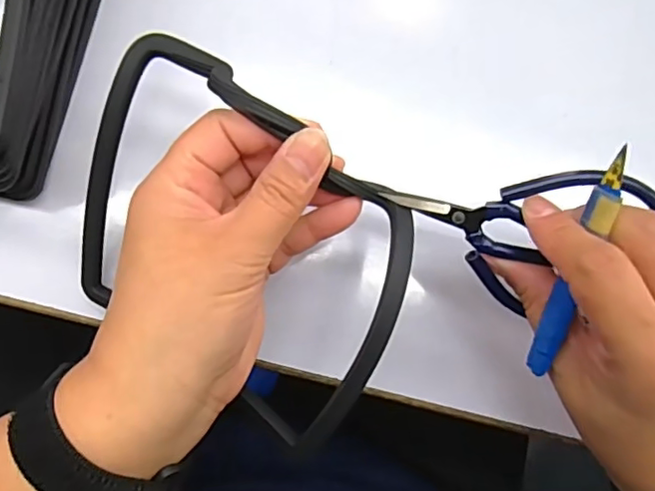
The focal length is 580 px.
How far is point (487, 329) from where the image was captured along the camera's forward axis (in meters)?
0.32

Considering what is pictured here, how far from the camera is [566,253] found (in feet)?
0.72

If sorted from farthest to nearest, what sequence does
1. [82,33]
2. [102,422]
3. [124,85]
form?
[82,33] > [124,85] > [102,422]

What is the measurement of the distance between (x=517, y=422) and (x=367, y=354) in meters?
0.12

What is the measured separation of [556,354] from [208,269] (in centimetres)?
15.2

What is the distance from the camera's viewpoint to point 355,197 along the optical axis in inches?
9.93

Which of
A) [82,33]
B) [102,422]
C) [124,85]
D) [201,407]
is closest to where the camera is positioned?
[102,422]

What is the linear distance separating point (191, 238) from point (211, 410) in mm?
70

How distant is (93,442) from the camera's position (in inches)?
7.90

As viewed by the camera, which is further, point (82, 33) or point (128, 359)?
point (82, 33)

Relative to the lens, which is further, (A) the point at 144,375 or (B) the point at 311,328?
(B) the point at 311,328

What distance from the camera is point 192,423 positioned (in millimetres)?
220

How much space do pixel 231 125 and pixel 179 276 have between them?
0.07 meters

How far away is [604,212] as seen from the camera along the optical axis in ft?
0.74

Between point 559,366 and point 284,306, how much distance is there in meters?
0.15

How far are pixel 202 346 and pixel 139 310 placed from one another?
27 millimetres

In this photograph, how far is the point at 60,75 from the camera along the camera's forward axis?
0.30 m

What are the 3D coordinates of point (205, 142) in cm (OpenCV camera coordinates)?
(-5.0, -4.2, 23.3)

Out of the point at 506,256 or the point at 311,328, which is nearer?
the point at 506,256

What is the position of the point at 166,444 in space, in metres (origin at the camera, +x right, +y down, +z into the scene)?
(-0.061, 0.075, 0.215)

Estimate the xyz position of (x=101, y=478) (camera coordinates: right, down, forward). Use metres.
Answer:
(-0.082, 0.085, 0.206)

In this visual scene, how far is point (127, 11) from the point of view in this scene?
0.36 metres

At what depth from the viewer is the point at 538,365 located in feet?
0.84
